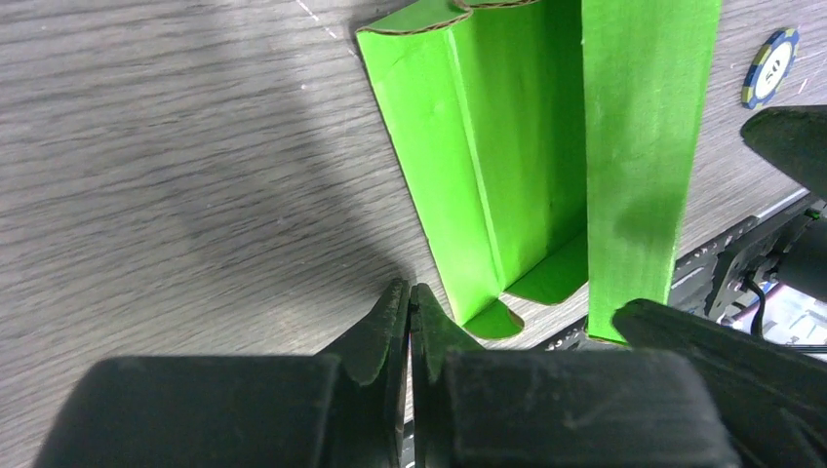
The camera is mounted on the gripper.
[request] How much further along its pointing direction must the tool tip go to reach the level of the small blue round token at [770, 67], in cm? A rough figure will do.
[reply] 12
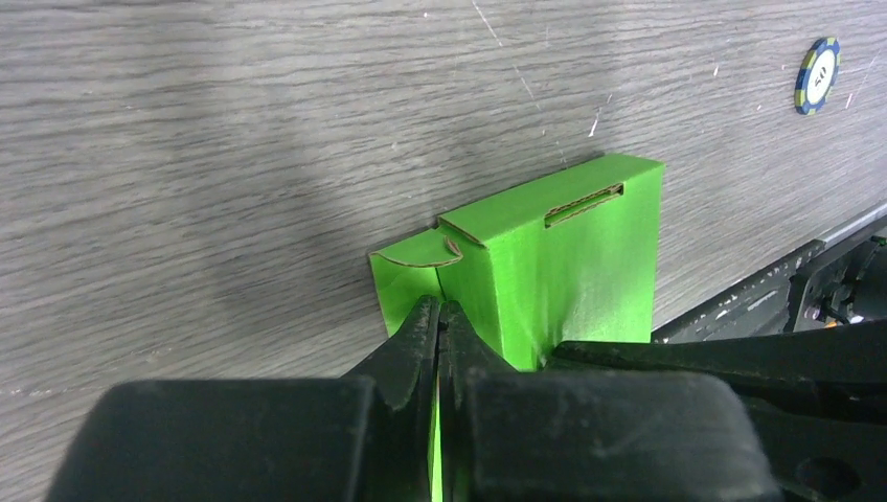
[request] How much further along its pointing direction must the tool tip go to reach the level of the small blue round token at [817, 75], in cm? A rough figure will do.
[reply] 15
